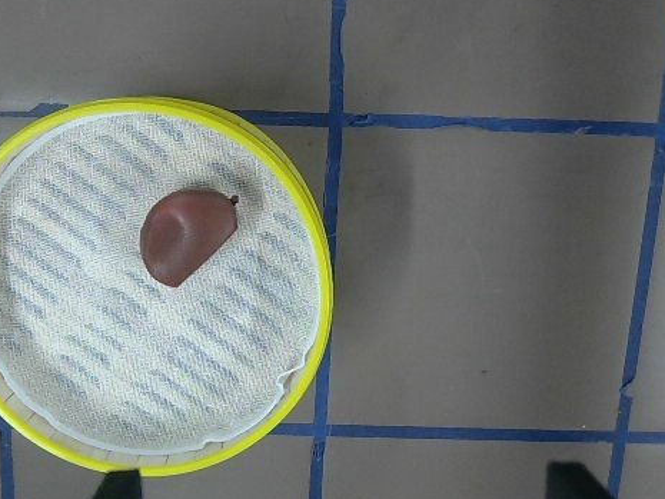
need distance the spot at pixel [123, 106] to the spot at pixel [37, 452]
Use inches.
~12.2 inches
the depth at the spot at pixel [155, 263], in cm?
~38.4 centimeters
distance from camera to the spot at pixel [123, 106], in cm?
~35.0 centimeters
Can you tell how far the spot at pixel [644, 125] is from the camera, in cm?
~48.9 centimeters
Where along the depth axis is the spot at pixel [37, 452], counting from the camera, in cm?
~51.0 centimeters
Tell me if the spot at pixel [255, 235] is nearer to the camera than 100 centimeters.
yes
